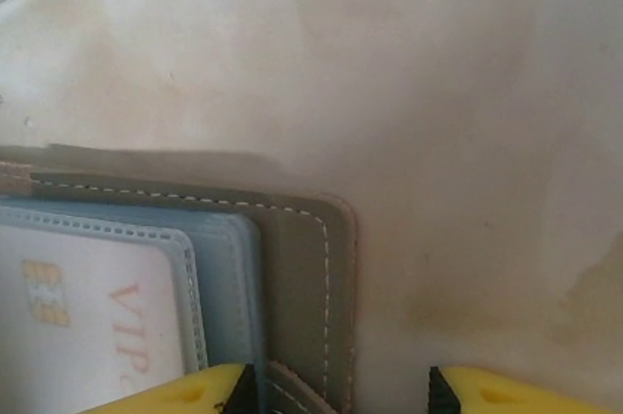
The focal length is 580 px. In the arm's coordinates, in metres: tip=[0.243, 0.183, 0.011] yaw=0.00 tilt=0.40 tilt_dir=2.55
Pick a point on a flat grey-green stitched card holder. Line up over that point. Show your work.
Flat grey-green stitched card holder: at (312, 271)
Spot straight below the gripper: (352, 382)
Offset right in the picture ≈ -0.007 m
Offset up in the picture ≈ 0.019 m
Picture right, in the arm's axes = (cos(yaw), sin(yaw)) = (cos(0.00), sin(0.00)) = (1.000, 0.000)
Picture up, in the arm's axes = (-sin(yaw), cos(yaw)) = (0.000, 1.000)
Move = offset right · picture right + offset up · picture up = -0.007 · (1.000, 0.000) + 0.019 · (0.000, 1.000) = (-0.007, 0.019) m
New position = tip + move = (0.243, 0.183) + (-0.007, 0.019) = (0.236, 0.202) m
Distance to move = √((-0.007)² + 0.019²) = 0.02025 m
Lined up before the move (within 0.02 m)? 0.02025 ≥ 0.02, so no
